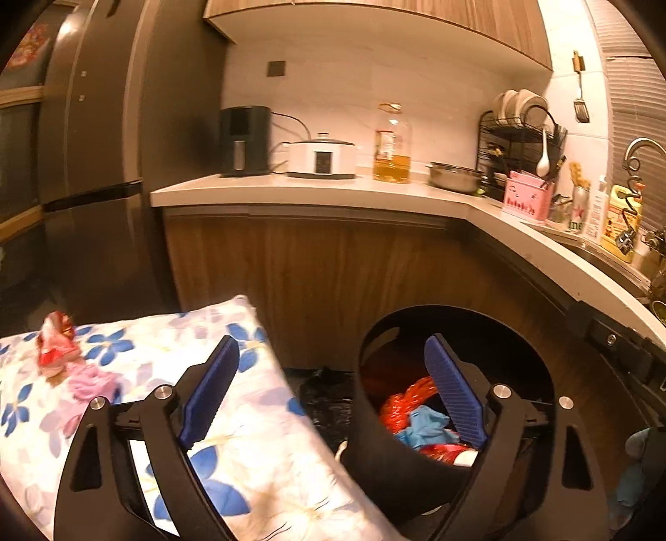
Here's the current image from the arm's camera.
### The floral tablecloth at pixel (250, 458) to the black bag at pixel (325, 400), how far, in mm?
684 mm

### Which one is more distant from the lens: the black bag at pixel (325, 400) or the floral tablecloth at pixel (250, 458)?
The black bag

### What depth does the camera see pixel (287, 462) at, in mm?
194 mm

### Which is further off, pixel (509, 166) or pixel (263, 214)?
Pixel (509, 166)

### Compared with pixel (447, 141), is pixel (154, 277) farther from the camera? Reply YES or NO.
NO

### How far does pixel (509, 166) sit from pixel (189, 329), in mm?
1271 mm

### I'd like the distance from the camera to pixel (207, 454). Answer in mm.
182 mm

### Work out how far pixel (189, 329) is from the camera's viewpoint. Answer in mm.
364 mm

